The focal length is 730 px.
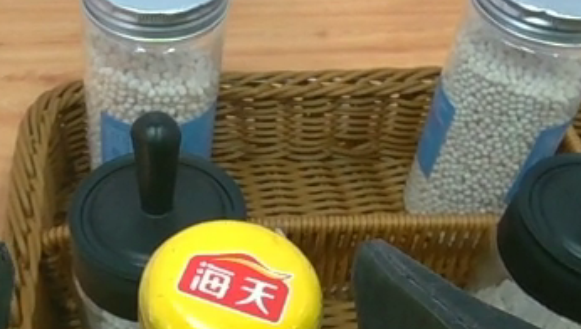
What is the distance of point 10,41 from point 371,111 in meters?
0.26

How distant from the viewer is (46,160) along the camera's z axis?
0.33m

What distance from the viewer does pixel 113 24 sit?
0.862 feet

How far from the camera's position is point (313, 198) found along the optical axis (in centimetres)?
40.7

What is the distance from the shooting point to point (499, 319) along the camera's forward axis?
0.350 ft

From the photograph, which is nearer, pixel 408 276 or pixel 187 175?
pixel 408 276

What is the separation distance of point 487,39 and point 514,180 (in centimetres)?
7.6

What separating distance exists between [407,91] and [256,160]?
91mm

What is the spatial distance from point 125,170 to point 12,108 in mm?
222

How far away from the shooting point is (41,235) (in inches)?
11.91

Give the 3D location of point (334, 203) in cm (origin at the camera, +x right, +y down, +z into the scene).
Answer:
(2.3, 2.2, 40.5)

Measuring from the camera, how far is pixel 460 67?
0.32m

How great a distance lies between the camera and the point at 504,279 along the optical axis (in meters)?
0.28

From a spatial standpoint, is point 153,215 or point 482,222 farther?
point 482,222

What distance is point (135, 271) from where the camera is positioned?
0.23 meters

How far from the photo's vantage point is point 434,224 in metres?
0.33

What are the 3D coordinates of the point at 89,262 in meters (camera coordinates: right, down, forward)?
(-0.065, 0.032, 0.229)

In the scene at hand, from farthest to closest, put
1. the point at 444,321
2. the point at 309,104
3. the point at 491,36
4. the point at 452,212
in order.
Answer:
the point at 309,104 > the point at 452,212 > the point at 491,36 > the point at 444,321

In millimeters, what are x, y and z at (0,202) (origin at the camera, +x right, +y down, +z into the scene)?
(-161, 21, 386)

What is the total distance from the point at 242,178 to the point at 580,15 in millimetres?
193

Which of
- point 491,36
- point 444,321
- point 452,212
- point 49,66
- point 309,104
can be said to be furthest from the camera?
point 49,66

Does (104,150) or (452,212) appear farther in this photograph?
(452,212)

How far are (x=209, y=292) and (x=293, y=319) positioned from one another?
0.01m
